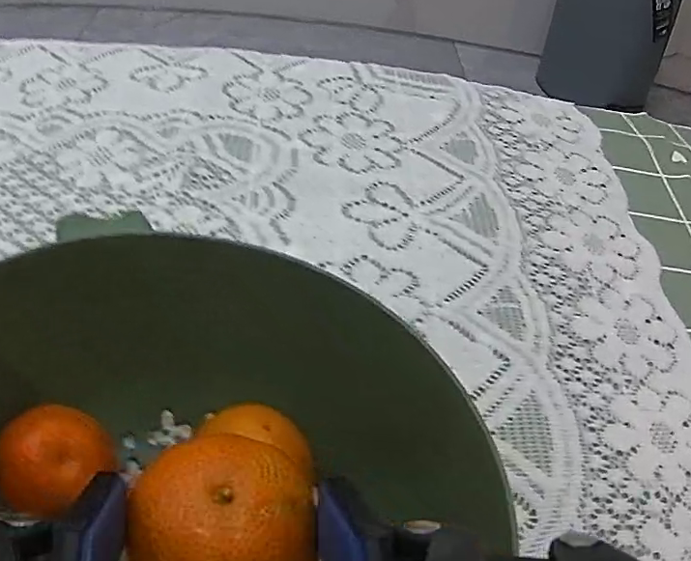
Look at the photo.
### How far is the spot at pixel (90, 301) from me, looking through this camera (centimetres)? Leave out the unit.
23.3

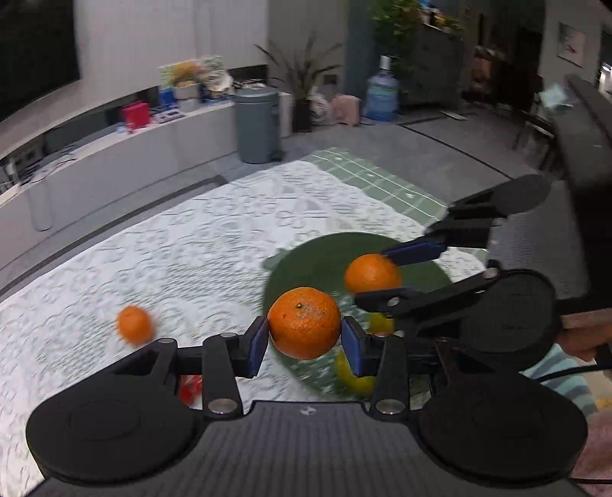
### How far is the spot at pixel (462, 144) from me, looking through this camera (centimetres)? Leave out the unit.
194.3

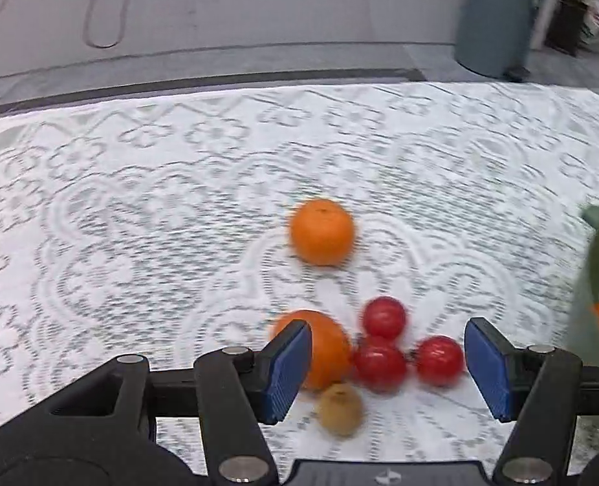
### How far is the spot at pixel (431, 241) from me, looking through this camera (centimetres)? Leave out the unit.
35.7

